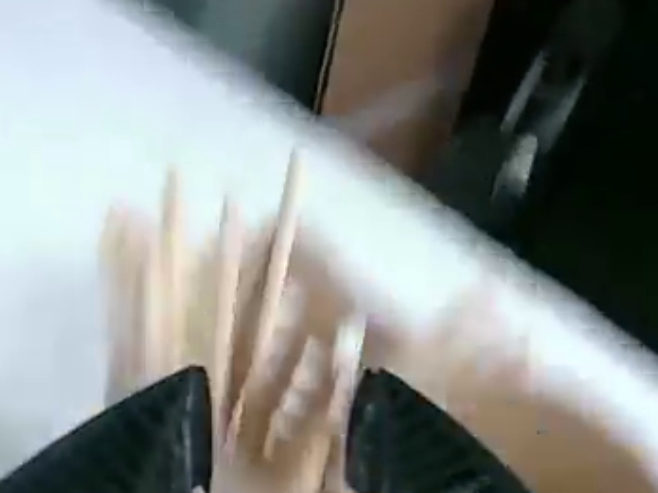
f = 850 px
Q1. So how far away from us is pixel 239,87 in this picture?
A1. 22.7in

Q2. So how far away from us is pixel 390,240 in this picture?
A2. 19.8in

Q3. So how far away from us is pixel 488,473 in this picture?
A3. 4.3in

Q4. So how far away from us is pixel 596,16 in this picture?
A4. 72.7in

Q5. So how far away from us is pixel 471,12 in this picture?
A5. 66.5in

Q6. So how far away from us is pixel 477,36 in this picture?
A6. 69.8in

